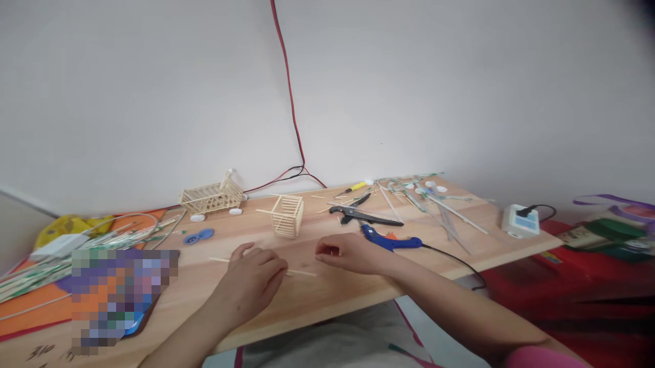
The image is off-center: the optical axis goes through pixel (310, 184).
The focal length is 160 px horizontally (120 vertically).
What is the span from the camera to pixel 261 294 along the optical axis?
22.4 cm

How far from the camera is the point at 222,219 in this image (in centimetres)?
45.5

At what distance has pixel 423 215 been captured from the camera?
0.464 metres

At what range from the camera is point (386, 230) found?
41.8 centimetres

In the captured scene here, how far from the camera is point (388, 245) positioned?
35.9 centimetres

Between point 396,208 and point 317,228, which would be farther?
point 396,208

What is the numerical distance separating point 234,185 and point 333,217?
0.300 meters

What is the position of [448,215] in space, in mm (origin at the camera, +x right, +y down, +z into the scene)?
(395, 119, 464)

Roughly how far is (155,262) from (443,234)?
25.64 inches

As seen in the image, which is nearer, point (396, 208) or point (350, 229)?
point (350, 229)

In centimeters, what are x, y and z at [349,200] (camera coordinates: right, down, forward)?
(12.1, 6.9, 50.8)

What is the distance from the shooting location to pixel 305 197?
53.1 cm

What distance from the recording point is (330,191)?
1.808 feet

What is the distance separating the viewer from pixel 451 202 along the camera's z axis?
51.3cm

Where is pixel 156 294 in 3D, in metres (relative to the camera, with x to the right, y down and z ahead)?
(-0.285, 0.271, 0.300)

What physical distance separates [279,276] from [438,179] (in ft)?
2.228

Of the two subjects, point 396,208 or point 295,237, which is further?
point 396,208

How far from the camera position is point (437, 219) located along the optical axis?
451 millimetres

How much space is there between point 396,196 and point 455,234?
188mm

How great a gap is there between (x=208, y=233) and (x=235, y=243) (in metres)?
0.086

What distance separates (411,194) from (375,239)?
277mm
